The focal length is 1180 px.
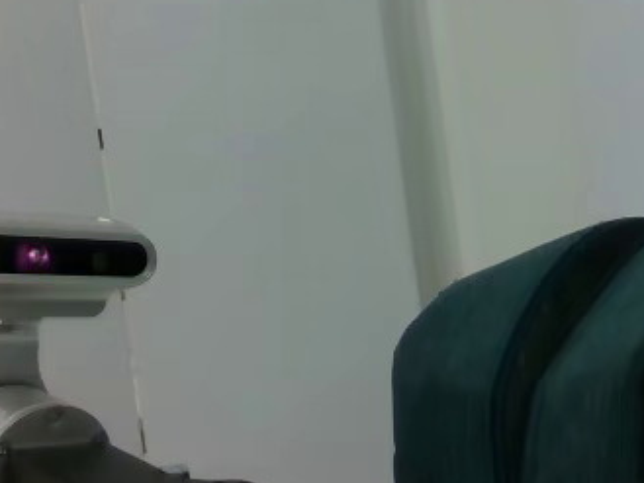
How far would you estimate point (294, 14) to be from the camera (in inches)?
57.09

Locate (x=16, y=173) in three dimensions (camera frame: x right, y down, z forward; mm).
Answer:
(-381, -86, 1510)

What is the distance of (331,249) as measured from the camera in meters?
1.49

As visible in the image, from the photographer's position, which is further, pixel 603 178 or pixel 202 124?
pixel 202 124

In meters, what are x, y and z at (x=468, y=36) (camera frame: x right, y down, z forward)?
(0.149, -0.210, 1.199)

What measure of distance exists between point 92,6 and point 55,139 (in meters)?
0.17

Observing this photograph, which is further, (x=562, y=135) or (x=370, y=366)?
(x=370, y=366)

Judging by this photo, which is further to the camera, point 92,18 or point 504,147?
point 92,18

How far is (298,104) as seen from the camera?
1465 mm

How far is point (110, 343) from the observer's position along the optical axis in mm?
1556

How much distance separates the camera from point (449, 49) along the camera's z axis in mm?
1247

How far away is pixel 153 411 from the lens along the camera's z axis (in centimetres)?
154.7

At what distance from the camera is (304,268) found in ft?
4.92

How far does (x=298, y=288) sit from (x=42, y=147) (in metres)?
0.37

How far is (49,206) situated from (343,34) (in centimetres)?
43.0

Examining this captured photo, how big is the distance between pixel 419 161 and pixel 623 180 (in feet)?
1.46

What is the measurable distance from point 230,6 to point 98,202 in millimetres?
300

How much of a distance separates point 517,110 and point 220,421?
641 millimetres

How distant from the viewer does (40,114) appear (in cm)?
151.1

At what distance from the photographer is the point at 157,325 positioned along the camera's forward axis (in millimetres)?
1534

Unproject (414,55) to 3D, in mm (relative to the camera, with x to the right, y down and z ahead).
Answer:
(105, -213, 1345)
